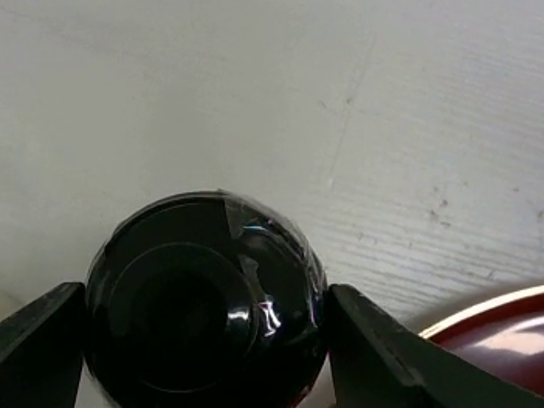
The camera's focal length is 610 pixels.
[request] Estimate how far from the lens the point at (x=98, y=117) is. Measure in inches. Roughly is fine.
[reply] 10 inches
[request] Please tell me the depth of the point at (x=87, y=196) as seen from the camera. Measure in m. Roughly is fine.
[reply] 0.25 meters
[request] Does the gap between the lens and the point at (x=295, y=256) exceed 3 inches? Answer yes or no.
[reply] Yes
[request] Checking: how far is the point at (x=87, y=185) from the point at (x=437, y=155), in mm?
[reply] 148 millimeters
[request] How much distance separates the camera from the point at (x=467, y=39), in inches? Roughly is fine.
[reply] 11 inches
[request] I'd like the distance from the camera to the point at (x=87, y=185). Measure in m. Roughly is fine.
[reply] 0.25 meters
